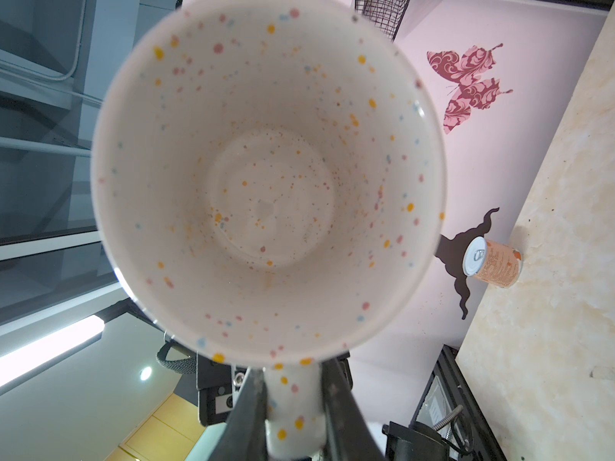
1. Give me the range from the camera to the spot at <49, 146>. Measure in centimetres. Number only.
146.8
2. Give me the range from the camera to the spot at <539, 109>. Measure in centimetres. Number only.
55.2
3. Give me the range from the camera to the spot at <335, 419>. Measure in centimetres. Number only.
6.5
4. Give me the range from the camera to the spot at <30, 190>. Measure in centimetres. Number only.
187.4
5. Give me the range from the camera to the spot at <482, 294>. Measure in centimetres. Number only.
62.6
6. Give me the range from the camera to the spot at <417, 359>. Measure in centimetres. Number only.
69.3
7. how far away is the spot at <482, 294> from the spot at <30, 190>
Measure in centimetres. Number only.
287.0
